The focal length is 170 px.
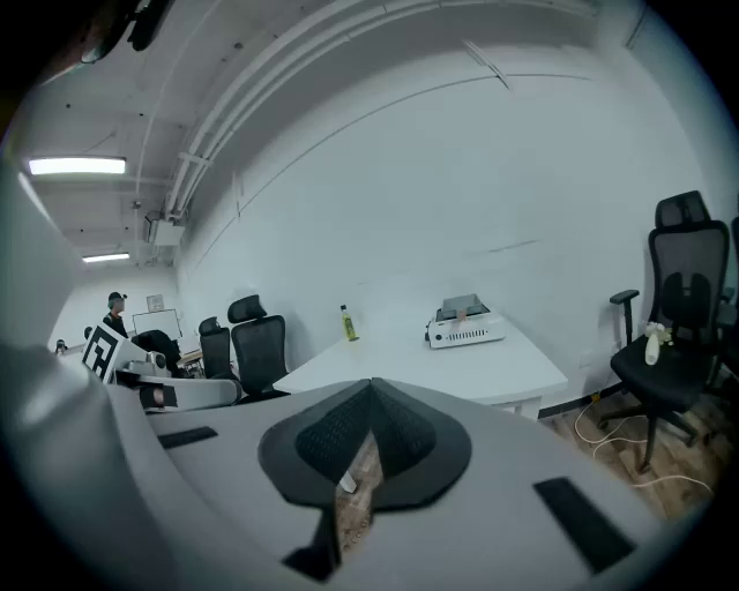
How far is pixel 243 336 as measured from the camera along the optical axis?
127.0 cm

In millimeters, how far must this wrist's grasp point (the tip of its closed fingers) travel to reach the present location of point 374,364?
583

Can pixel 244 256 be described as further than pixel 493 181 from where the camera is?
Yes

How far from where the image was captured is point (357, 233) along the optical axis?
1.040 m

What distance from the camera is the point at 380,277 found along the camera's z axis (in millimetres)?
1023

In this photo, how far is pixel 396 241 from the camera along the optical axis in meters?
0.951

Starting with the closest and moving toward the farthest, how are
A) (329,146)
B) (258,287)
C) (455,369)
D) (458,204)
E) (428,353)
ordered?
1. (455,369)
2. (428,353)
3. (458,204)
4. (329,146)
5. (258,287)

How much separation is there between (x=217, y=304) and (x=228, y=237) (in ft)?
3.519

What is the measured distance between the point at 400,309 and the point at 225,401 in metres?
0.938

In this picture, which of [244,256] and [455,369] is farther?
[244,256]

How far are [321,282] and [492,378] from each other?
1111 mm

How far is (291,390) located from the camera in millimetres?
589

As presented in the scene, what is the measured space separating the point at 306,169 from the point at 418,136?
843mm

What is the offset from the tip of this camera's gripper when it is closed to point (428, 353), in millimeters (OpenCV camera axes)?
(219, 164, 498)

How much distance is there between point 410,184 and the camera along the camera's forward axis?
0.865m

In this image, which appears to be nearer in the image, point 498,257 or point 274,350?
point 498,257

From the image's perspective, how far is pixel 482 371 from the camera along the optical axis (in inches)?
15.89

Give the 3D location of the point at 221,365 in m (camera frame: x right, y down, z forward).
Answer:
(-1.576, 0.743, 1.427)

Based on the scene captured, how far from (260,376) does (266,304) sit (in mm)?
672

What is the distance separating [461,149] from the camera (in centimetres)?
71.8

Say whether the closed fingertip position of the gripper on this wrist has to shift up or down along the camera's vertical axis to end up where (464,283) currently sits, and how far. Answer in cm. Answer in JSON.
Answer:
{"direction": "up", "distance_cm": 11.2}

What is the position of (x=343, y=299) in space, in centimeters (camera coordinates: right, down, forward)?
(-18.4, 3.2, 115.3)

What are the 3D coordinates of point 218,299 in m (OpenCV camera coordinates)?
(-2.218, 0.071, 2.070)

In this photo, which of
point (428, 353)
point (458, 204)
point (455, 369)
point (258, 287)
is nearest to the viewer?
point (455, 369)

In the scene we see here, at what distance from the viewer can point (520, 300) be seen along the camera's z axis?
72.9cm

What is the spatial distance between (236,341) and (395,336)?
4.468 feet

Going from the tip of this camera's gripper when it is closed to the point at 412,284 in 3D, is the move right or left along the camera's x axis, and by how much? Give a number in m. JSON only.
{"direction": "right", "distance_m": 0.238}
